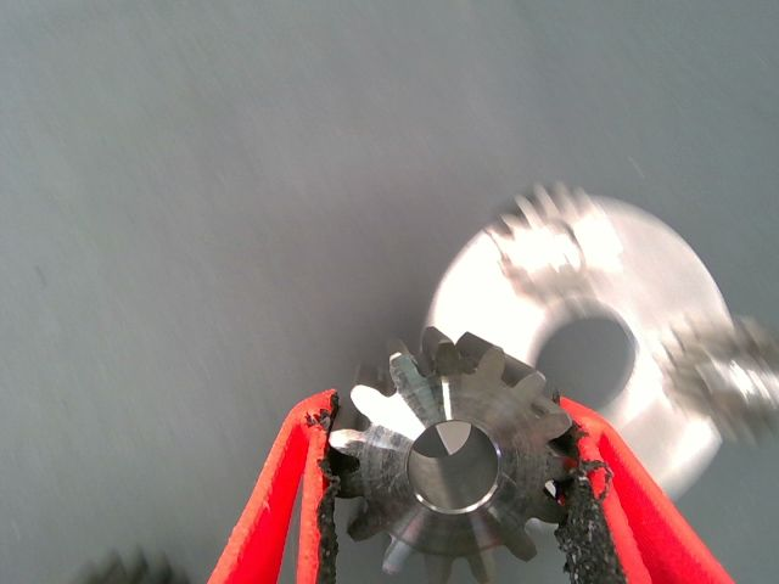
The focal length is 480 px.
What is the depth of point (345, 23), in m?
0.19
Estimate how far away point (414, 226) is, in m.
0.20
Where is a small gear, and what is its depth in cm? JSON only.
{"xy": [455, 461], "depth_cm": 8.2}
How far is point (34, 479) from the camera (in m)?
0.19
